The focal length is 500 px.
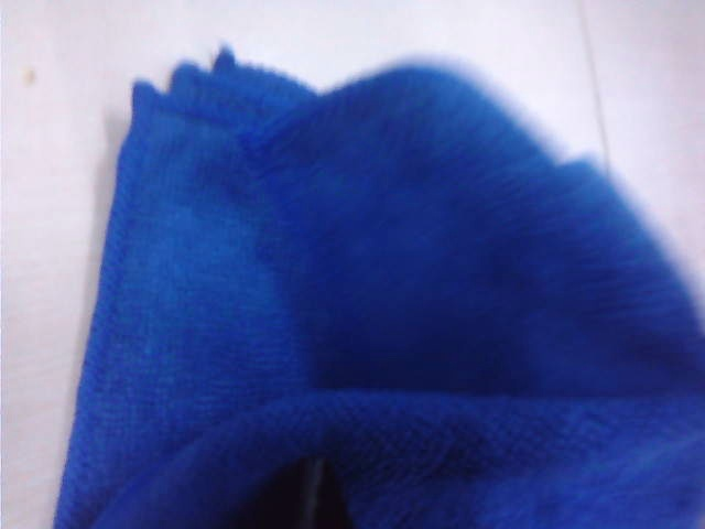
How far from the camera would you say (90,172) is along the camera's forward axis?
0.400ft

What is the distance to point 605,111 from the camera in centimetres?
23.9

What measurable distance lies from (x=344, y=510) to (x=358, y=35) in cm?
14.5

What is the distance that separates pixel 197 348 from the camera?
0.394ft

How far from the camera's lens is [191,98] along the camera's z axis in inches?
5.15

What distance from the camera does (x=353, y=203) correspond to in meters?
0.13

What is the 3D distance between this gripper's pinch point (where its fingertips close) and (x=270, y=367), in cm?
3.8

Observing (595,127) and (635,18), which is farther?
(635,18)

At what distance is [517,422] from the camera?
91 millimetres

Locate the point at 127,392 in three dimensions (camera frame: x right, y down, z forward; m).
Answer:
(-0.052, 0.028, 0.111)

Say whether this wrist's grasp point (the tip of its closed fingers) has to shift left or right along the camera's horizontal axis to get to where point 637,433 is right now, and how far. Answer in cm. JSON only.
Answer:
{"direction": "right", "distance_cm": 5.8}

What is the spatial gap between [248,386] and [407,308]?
0.04 m

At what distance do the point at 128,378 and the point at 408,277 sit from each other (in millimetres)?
70

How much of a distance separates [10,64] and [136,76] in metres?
0.03

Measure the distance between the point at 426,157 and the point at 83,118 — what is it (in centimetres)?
8.5

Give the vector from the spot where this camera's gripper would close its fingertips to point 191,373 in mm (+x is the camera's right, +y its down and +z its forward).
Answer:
(-31, -13, 23)

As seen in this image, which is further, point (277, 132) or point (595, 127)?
point (595, 127)

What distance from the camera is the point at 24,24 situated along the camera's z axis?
0.12m

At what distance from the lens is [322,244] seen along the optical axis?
13.6 centimetres

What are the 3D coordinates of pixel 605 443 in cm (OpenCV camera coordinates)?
(4.3, 3.2, 9.0)

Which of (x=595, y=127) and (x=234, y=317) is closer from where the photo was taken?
(x=234, y=317)

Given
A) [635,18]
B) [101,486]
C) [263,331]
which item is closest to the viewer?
[101,486]

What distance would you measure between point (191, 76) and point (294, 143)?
3.2 centimetres

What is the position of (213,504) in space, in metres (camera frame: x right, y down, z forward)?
(-0.028, 0.044, 0.093)

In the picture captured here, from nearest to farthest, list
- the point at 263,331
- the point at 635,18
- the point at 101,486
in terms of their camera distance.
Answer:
the point at 101,486
the point at 263,331
the point at 635,18

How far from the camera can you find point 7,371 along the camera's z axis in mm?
110
